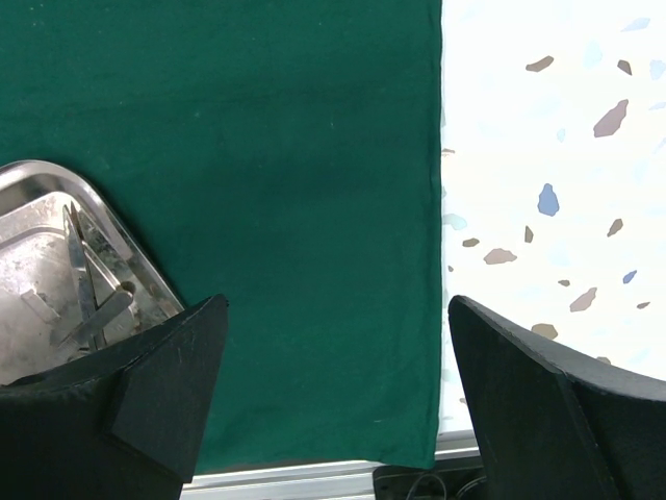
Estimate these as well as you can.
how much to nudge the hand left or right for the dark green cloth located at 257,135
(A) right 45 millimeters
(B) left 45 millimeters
B

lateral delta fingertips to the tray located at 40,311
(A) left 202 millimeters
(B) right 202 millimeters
A

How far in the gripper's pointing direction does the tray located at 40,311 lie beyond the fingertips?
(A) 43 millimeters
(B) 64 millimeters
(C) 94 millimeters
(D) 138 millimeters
B

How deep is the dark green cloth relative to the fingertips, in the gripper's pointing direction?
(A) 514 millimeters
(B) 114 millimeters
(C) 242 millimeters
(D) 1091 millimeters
B

